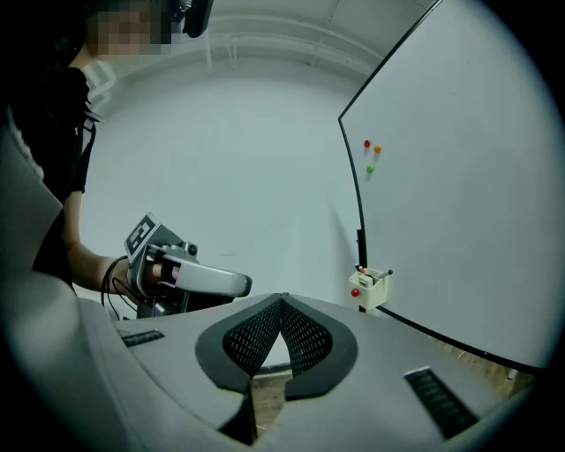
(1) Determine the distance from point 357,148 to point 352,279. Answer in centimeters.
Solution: about 54.2 cm
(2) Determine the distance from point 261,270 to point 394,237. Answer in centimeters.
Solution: about 75.4 cm
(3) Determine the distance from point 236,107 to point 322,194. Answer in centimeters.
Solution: about 108.4 cm
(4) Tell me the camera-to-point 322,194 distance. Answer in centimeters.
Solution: about 99.1 cm
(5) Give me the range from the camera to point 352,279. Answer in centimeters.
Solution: about 47.4 cm
